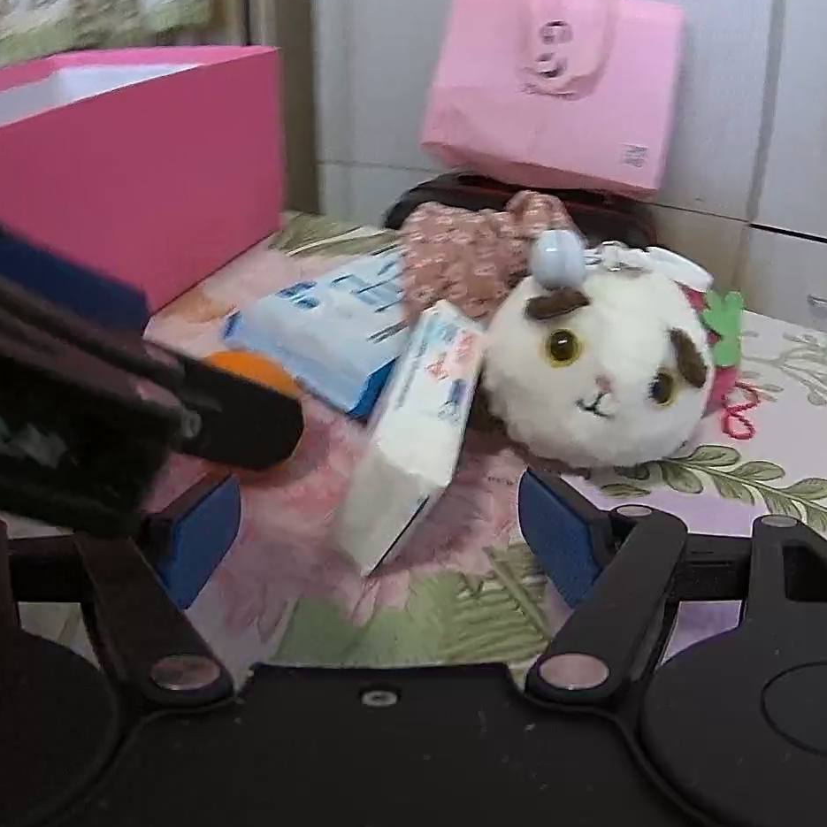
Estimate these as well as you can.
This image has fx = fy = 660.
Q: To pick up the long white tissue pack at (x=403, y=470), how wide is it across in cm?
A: 2.3cm
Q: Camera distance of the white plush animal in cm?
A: 17.9cm
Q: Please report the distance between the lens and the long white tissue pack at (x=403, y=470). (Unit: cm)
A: 15.8cm
